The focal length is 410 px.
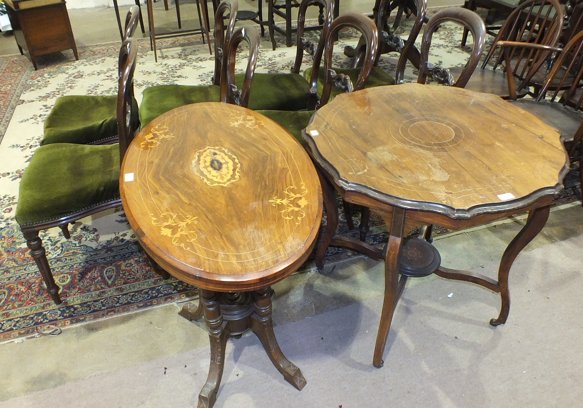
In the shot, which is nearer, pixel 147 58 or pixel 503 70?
pixel 503 70

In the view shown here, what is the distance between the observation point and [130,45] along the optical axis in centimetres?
150

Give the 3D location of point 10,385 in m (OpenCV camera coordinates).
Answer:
(-0.96, 0.62, 1.38)

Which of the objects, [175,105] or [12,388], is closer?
[12,388]

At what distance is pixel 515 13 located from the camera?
2.36 m

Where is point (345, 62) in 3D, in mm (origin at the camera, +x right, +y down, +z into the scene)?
(533, -1382, 3979)

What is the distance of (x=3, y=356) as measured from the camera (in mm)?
1468

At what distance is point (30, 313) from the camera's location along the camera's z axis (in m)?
1.62

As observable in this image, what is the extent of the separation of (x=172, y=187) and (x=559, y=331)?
5.05 feet

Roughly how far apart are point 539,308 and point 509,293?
0.21 meters

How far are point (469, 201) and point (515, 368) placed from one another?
79cm

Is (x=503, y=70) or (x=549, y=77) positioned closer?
(x=549, y=77)

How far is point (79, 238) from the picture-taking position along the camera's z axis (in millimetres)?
1973

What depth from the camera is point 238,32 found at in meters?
1.80

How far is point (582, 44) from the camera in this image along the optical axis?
1974 mm

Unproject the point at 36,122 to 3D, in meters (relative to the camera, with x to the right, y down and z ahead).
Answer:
(-1.84, -0.59, 2.94)

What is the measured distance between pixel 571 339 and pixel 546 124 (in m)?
0.83

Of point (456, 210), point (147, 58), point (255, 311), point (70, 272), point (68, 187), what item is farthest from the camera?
point (147, 58)

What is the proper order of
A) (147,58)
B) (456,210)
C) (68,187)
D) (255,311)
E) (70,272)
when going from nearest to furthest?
1. (456,210)
2. (255,311)
3. (68,187)
4. (70,272)
5. (147,58)

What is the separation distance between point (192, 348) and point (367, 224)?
923 mm

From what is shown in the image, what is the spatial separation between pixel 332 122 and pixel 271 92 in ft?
3.03

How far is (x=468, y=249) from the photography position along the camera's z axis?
1942mm

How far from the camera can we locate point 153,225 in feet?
3.37
